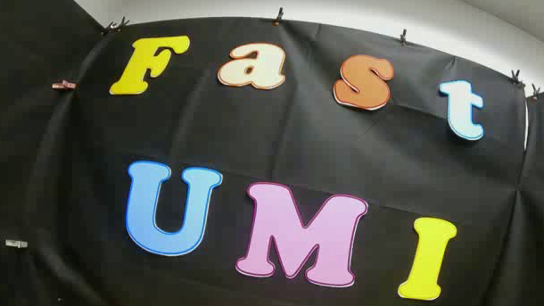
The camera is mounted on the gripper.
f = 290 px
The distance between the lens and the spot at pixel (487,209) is 75.6 centimeters.
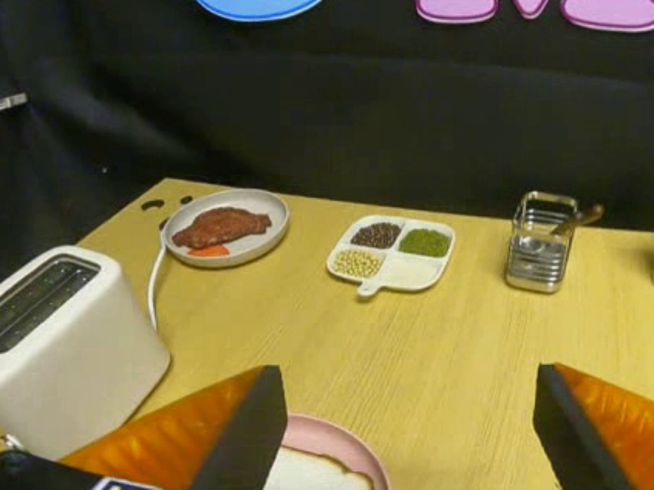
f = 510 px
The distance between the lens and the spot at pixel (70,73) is 95.9 centimeters.
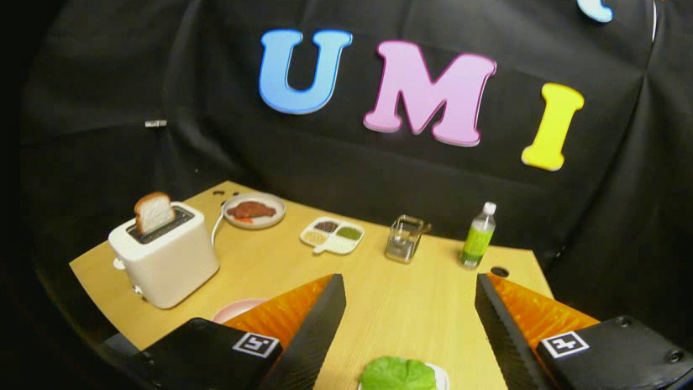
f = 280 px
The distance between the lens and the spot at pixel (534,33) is 51.8 centimeters.
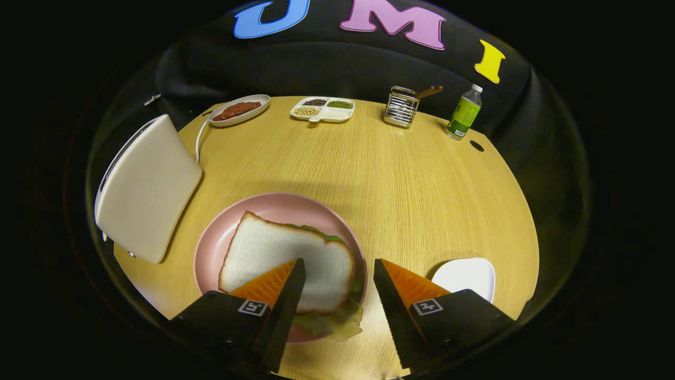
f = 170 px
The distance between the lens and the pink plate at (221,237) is 17.9 centimeters.
